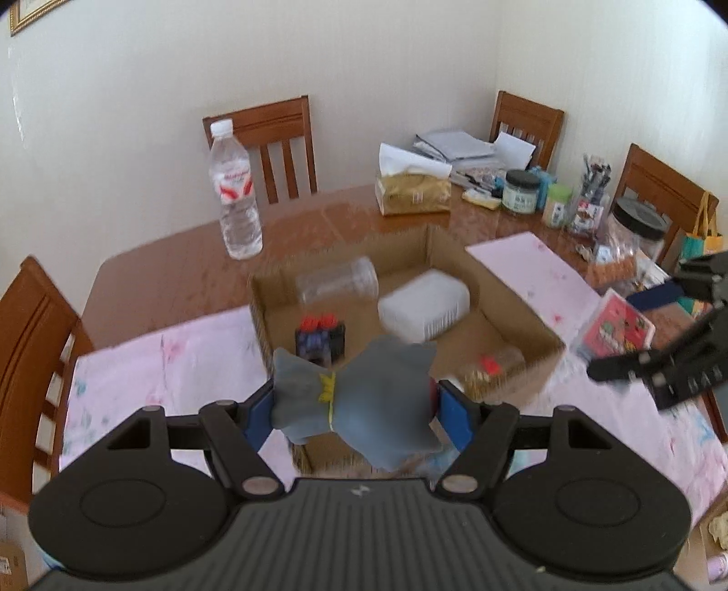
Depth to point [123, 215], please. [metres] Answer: I'd estimate 1.063 metres.
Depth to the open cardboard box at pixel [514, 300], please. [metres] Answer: I'd estimate 0.322 metres.
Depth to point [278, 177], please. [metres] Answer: I'd estimate 1.196 metres.
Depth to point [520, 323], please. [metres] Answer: I'd estimate 0.321 metres.
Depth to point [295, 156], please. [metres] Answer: I'd estimate 1.174 metres.
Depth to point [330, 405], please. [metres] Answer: I'd estimate 0.127 metres.
